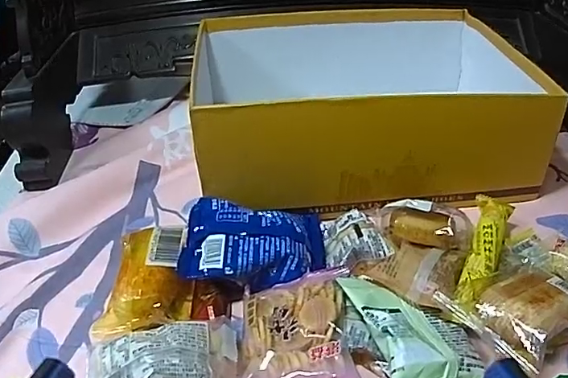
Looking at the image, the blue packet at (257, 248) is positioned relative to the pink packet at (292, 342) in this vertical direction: up.
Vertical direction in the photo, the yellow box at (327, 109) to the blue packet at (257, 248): down.
